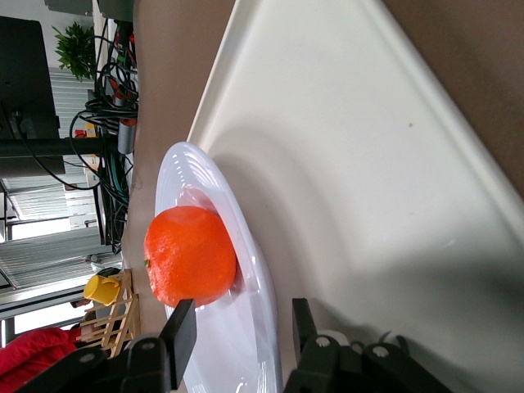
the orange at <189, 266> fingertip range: 0.06 m
